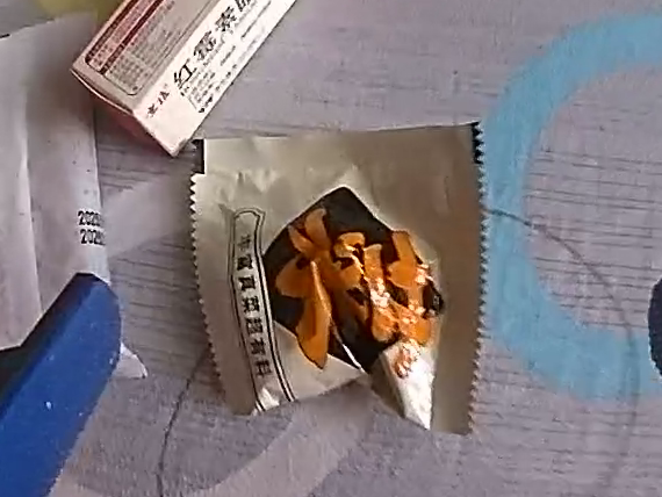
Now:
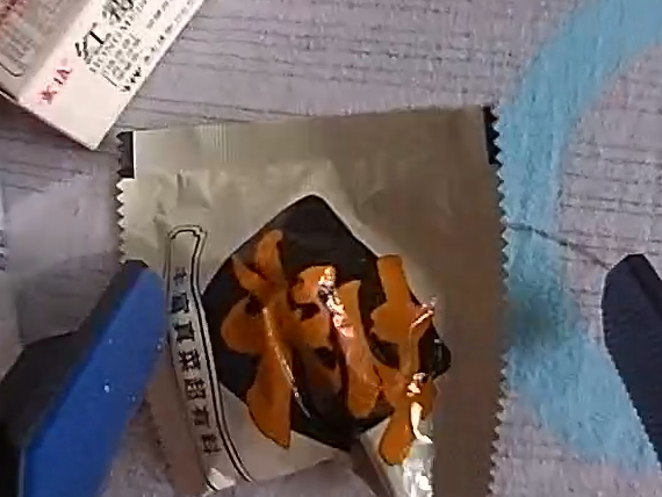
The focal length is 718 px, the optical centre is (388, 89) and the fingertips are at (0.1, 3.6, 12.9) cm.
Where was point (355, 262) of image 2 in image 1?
[377, 231]
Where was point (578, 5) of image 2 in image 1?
[541, 49]
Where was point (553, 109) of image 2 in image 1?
[520, 126]
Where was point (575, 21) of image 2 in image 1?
[538, 61]
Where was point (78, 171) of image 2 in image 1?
[160, 172]
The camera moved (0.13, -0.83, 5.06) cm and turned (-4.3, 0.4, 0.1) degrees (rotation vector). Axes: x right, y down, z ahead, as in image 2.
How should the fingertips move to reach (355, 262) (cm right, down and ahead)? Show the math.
Match in image 1: (377, 231)
Lens distortion: small
With the camera's turn undone = (377, 231) rotated by (4.3, -0.4, -0.1) degrees = (372, 176)
Parallax in y = 176 - 262 = -86 px
Pixels from centre = 176 - 89 = 87 px
Depth = (focal length * move down - pixels from centre * move ahead) / parallax = (718 * (-0.83) - 87 * 5.06) / (-86) = (-595.94 - 440.22) / (-86) = -1036.16 / (-86) = 12.0 cm
Right of the camera = (x - centre x) * depth / focal length = (355 - 388) * 12.0 / 718 = -0.6 cm
Down from the camera = (y - centre y) * depth / focal length = (262 - 89) * 12.0 / 718 = 2.9 cm
Offset = (right, down, depth) - fingertips = (-0.6, 2.9, 12.0) - (0.1, 3.6, 12.9) = (-0.7, -0.7, -0.9) cm
Between the fingers? yes
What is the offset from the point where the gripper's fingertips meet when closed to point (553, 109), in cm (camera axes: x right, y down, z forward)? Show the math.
Match in image 1: (520, 126)
Lens distortion: small
With the camera's turn undone = (520, 126) rotated by (4.3, -0.4, -0.1) degrees = (515, 72)
Parallax in x = 515 - 553 = -38 px
Pixels from centre = 515 - 388 = 127 px
Depth = (focal length * move right - pixels from centre * move ahead) / parallax = (718 * 0.13 - 127 * 5.06) / (-38) = (93.34 - 642.62) / (-38) = -549.28 / (-38) = 14.5 cm
Right of the camera = (x - centre x) * depth / focal length = (553 - 388) * 14.5 / 718 = 3.3 cm
Down from the camera = (y - centre y) * depth / focal length = (109 - 89) * 14.5 / 718 = 0.4 cm
Offset = (right, down, depth) - fingertips = (3.3, 0.4, 14.5) - (0.1, 3.6, 12.9) = (3.2, -3.2, 1.6) cm
Between the fingers? no
